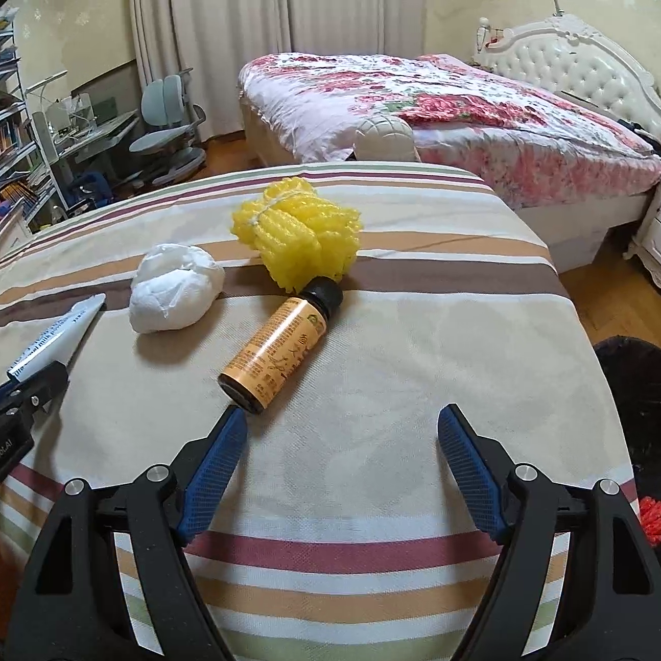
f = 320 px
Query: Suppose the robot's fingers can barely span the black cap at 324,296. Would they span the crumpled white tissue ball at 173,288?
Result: No.
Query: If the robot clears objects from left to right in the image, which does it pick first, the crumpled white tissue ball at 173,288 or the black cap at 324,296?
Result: The crumpled white tissue ball.
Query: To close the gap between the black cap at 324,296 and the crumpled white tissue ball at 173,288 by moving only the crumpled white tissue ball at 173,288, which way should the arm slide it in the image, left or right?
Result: Right.
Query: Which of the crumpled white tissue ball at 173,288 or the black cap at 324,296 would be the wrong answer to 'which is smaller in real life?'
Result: The crumpled white tissue ball.
